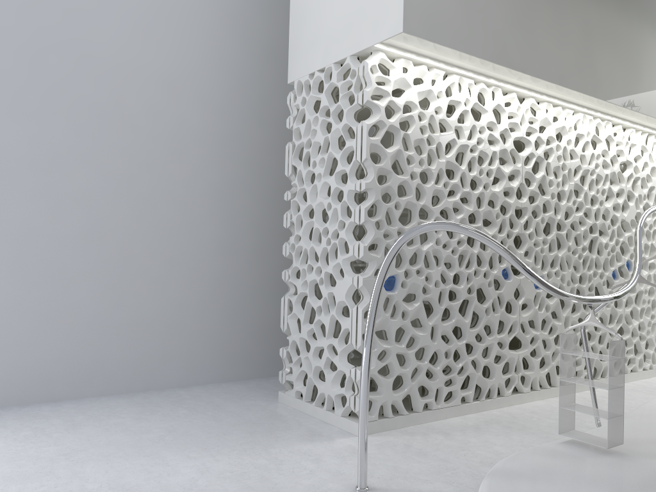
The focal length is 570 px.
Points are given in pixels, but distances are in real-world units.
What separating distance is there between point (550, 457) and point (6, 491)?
3345mm

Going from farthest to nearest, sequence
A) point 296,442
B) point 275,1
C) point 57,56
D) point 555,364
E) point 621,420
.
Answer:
point 275,1, point 555,364, point 57,56, point 296,442, point 621,420

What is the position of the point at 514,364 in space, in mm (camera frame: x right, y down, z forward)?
(1849, 1174, 5645)

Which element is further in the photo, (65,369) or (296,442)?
(65,369)

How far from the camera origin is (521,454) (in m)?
3.74

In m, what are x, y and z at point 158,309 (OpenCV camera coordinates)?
(-1.75, 0.66, 5.87)

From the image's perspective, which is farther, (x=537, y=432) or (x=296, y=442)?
(x=537, y=432)

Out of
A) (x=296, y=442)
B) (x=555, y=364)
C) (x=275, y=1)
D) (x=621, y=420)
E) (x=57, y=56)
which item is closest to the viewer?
(x=621, y=420)

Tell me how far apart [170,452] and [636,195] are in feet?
20.2

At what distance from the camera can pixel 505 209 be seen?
18.8ft

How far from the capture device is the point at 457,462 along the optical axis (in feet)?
13.1

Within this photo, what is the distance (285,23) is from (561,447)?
5.37 metres

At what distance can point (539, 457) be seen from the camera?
3.70 meters

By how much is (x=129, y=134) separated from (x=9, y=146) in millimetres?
1079

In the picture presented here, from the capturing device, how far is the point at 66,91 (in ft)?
17.6

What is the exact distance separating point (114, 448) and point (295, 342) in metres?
1.85

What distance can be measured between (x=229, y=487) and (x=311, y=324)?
6.35ft

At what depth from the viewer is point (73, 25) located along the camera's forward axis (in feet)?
17.7

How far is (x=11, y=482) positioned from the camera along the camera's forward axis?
3426mm

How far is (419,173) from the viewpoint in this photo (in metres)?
4.89

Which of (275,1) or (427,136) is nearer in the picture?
(427,136)

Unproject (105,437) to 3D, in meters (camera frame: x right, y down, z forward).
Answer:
(-1.69, 1.45, 4.30)

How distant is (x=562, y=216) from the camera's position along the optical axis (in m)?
6.11
